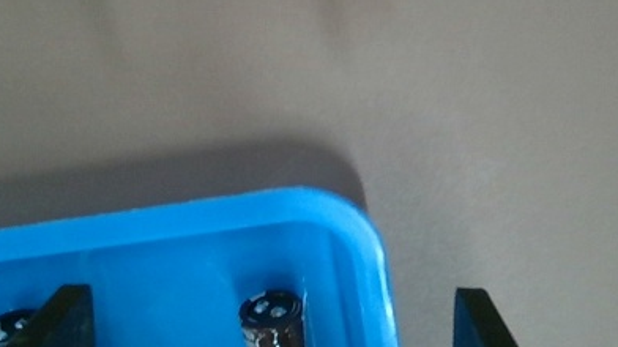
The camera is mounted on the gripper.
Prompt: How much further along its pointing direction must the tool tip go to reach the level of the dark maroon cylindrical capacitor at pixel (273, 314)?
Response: About 102 millimeters.

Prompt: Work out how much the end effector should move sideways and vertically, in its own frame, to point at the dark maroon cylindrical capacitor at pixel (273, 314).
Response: 7 millimeters left / 47 millimeters down.

